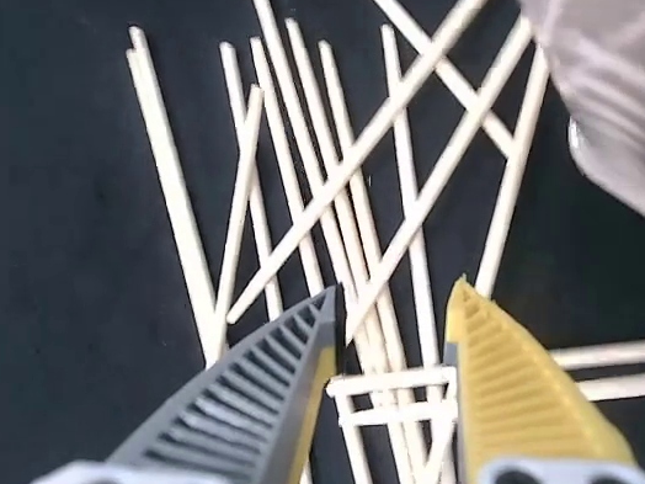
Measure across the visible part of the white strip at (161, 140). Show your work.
Real span ≈ 15.4 cm
Endpoints: (132, 27), (212, 338)
Apparent span = sqrt((212 - 132)^2 + (338 - 27)^2) = 321 px
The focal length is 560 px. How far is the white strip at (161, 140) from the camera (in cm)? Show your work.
Distance from the camera = focal length * real span / apparent span = 560 * 15.4 / 321 = 26.9 cm
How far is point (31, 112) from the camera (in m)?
0.300
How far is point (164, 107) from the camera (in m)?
0.262
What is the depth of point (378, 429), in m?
0.213
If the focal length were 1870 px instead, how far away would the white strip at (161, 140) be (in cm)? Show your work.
Distance from the camera = focal length * real span / apparent span = 1870 * 15.4 / 321 = 89.7 cm
